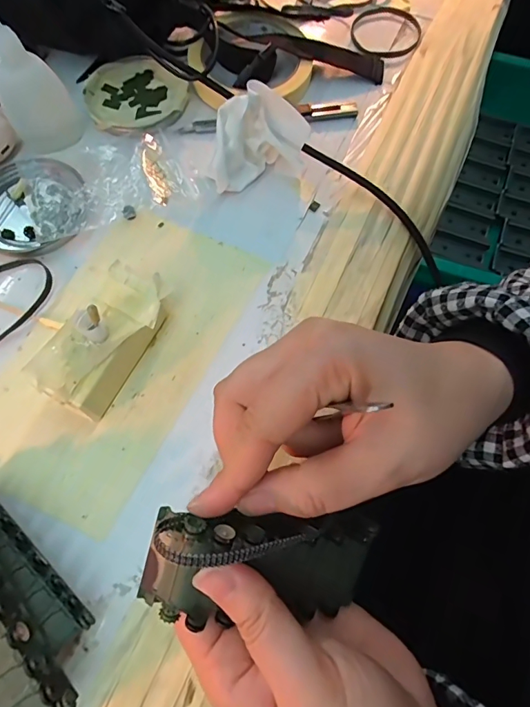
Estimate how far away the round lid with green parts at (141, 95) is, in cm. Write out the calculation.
Edges: (83, 95), (189, 95)
Real span ≈ 8.4 cm
Span in pixels = 189 - 83 = 106 px
Focal length ≈ 440 px
Distance = focal length * real span / span in pixels = 440 * 8.4 / 106 = 34.9 cm
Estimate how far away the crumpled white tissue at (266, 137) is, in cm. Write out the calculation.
Edges: (250, 80), (250, 184)
Real span ≈ 7.2 cm
Span in pixels = 184 - 80 = 104 px
Distance = focal length * real span / span in pixels = 440 * 7.2 / 104 = 30.5 cm
